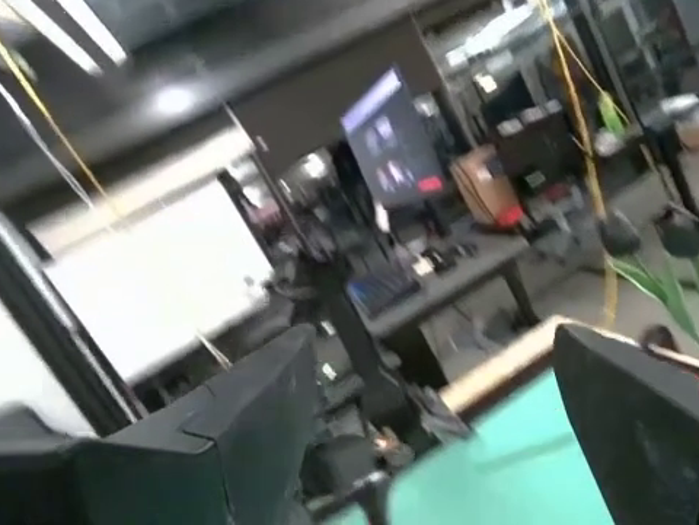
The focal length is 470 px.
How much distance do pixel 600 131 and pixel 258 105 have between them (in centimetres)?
241.4

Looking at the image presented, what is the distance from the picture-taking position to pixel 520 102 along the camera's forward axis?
12.734 feet

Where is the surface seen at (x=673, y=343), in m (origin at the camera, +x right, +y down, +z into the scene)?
(0.516, 0.129, 0.696)

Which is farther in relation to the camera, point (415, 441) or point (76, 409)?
point (415, 441)

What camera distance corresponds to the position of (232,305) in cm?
349.9

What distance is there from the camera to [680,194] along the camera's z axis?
3.060 metres

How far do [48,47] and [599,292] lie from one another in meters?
3.869

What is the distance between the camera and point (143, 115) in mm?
3436

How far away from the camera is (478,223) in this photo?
275.0cm

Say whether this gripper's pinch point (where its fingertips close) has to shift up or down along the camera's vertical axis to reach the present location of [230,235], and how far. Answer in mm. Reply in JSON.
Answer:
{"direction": "up", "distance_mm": 212}

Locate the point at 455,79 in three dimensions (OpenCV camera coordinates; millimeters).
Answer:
(870, -1499, 3788)

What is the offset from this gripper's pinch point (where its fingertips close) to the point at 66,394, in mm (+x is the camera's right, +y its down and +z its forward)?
(-409, 162, 581)

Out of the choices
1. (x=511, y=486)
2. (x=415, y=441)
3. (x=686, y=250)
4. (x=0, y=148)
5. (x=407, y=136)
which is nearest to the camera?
(x=686, y=250)

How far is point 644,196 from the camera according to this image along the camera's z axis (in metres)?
3.539

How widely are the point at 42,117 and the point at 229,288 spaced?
1642 millimetres

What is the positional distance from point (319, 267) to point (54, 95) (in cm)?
341.9

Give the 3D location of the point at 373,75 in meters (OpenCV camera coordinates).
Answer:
(0.196, -1.462, 3.679)

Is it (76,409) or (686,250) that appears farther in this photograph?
(76,409)

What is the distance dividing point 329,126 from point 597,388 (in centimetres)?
375.3

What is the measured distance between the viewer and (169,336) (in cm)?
342.9

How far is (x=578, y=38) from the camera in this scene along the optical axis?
3355 millimetres

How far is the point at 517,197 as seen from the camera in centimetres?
234.2

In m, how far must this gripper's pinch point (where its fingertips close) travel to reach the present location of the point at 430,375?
1.097

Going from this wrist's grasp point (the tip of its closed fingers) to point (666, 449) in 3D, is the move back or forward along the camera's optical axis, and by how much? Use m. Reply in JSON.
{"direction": "back", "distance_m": 0.044}

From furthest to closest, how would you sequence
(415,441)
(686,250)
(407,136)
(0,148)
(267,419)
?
(0,148) > (407,136) > (415,441) > (686,250) > (267,419)

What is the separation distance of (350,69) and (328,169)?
786mm

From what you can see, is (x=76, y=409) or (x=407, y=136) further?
(x=407, y=136)
